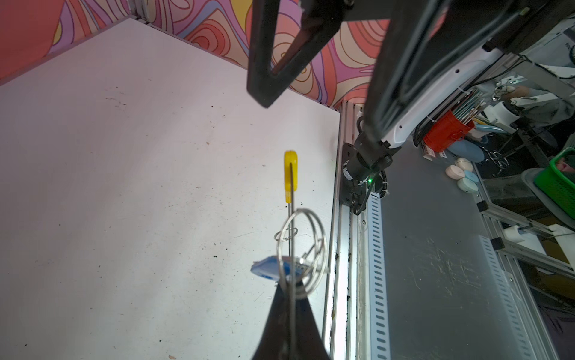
<question>I'd like the distance from the camera to the point at (x=161, y=301). Reply in plain English.</question>
<answer>About 29.9cm from the camera.</answer>
<question>Find the depth of the point at (x=327, y=172). Reply in plain English.</question>
<answer>About 53.2cm from the camera.</answer>
<question>Tell me the distance from the viewpoint to the point at (x=332, y=228). Reply in plain English.</question>
<answer>Roughly 45.2cm from the viewpoint.</answer>
<question>How far is the point at (x=204, y=303) from me, looking through this camera? Reply in plain English.</question>
<answer>The depth is 31.3cm.</answer>
<question>What's the distance from my viewpoint to the point at (x=448, y=49)? Reply in plain English.</question>
<answer>It's roughly 7.3cm from the lens.</answer>
<question>Compute the depth of the point at (x=505, y=250) in camera coordinates. Reply in plain English.</question>
<answer>Estimated at 56.7cm.</answer>
